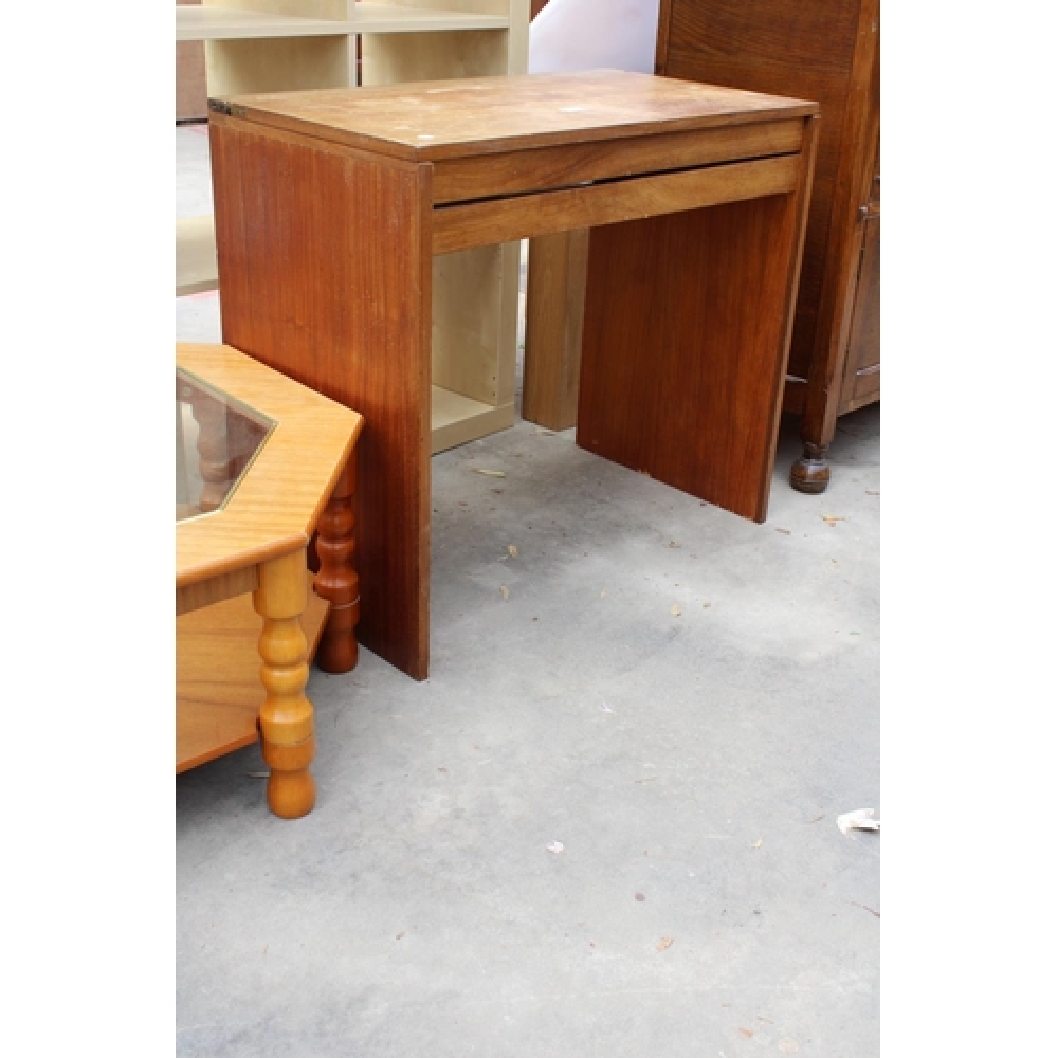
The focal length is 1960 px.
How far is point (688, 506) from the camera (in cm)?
370.4
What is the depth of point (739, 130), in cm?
318.2
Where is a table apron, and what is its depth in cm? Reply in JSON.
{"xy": [610, 161], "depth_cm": 299.1}
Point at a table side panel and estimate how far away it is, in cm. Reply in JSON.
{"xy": [343, 333], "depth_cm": 292.5}
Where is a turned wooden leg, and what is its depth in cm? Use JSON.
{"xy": [286, 686], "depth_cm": 262.5}
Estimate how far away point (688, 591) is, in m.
3.349
